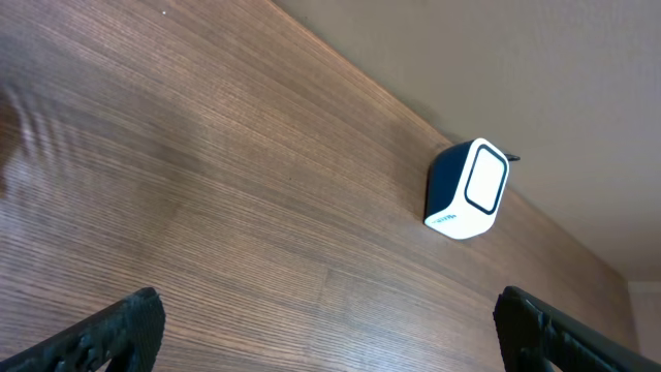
Along the camera's viewing axis, the point at (491, 252) is 55.1 cm out.
Along the camera's viewing axis, the point at (465, 145) is 44.7 cm out.
Along the camera's viewing axis, the point at (428, 171) is 50.7 cm out.
Along the camera's viewing axis, the point at (77, 134) is 26.1 cm out.
Along the camera's viewing axis, the point at (129, 301) is 8.2 cm out.
Along the camera's viewing axis, the point at (318, 147) is 39.7 cm out.
The distance of the point at (129, 301) from the point at (465, 145) is about 43.9 cm.
